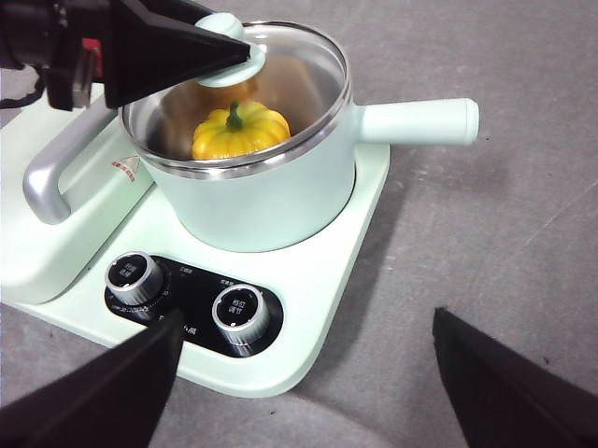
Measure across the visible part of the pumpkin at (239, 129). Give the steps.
Actual span ≈ 7.3 cm
Edge pixels: (192, 141), (285, 118)
Span in the image = sqrt((285 - 192)^2 + (141 - 118)^2) = 96 px
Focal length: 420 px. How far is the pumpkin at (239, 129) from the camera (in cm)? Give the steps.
Distance = focal length * actual span / span in the image = 420 * 7.3 / 96 = 31.9 cm
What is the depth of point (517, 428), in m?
0.08
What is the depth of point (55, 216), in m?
0.30
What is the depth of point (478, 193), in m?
0.39
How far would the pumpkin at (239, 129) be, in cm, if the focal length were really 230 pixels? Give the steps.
Distance = focal length * actual span / span in the image = 230 * 7.3 / 96 = 17.5 cm
